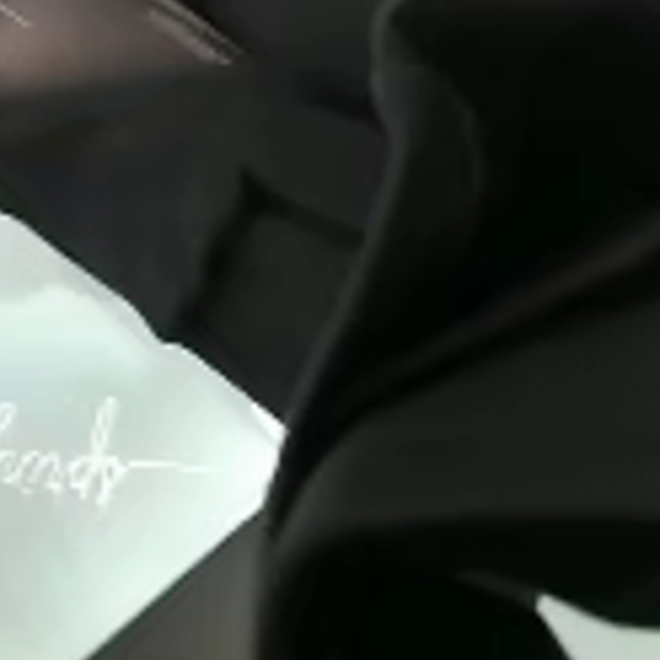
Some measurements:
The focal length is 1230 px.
I want to know how far the spot at pixel (93, 609) is from the camera.
=> 0.531 m
Does the gap between the lens and the spot at pixel (244, 437) exceed 0.2 m? True or false?
=> true
depth of the spot at pixel (185, 560)
=> 0.499 m
how far away is the spot at pixel (56, 555) from the spot at pixel (93, 609)
=> 0.032 m
Is the spot at pixel (56, 555) at less than 1 m from the camera? True or false?
=> true
What's the 3D distance the spot at pixel (185, 560) to the spot at pixel (244, 437)?
=> 0.061 m
